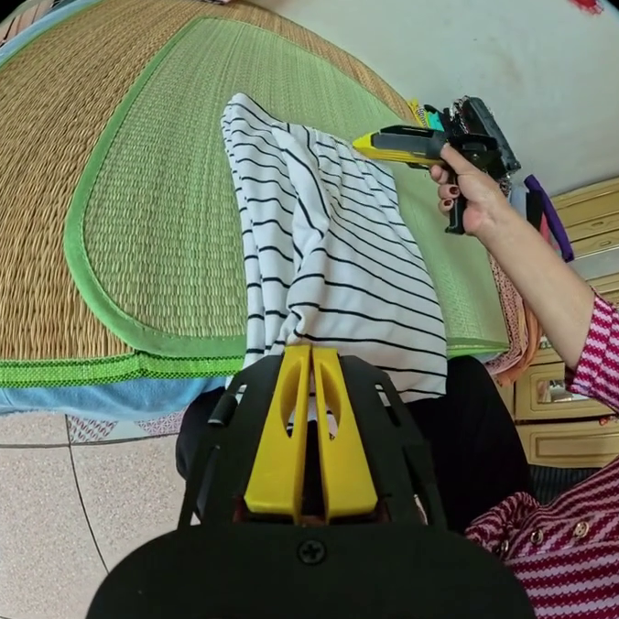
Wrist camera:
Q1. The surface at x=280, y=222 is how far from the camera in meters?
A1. Roughly 0.208 m

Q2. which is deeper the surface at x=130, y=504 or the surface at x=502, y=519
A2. The surface at x=130, y=504

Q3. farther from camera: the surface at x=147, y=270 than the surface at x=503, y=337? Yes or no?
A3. No

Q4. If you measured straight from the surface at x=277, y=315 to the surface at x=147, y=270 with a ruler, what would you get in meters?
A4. Roughly 0.097 m

